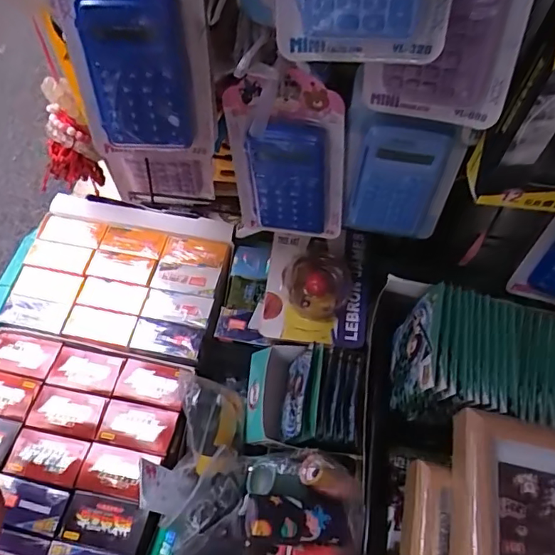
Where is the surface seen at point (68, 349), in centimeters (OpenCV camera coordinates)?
(-21.2, 7.3, 50.8)

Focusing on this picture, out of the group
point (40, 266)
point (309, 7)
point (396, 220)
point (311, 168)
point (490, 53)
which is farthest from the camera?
point (40, 266)

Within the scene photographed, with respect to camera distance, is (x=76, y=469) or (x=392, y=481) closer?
(x=392, y=481)

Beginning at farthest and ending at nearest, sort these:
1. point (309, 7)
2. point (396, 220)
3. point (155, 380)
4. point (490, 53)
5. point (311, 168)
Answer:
1. point (155, 380)
2. point (396, 220)
3. point (311, 168)
4. point (490, 53)
5. point (309, 7)

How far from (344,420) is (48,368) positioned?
0.295 metres

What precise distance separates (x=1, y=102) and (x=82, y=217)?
28.44 inches

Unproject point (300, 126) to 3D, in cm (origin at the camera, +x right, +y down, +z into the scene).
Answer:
(1.7, -10.9, 36.1)

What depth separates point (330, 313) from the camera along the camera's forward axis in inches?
19.61

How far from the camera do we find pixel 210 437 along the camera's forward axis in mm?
454

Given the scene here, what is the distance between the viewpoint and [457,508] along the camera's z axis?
12.80 inches

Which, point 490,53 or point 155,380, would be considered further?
point 155,380

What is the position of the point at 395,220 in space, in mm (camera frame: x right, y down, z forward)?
(98, -47, 417)

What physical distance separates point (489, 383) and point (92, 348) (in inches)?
14.67

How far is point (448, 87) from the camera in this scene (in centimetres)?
31.8

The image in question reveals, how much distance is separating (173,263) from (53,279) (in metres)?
0.134

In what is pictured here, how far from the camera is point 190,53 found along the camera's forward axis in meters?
0.318

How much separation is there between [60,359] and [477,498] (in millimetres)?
393

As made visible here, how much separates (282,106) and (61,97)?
0.840 ft

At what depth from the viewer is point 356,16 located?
0.816 feet

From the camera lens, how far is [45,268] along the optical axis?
22.20 inches

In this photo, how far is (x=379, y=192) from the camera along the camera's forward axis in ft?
1.311

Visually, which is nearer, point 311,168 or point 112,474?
point 311,168

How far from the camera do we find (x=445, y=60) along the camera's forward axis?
12.09 inches
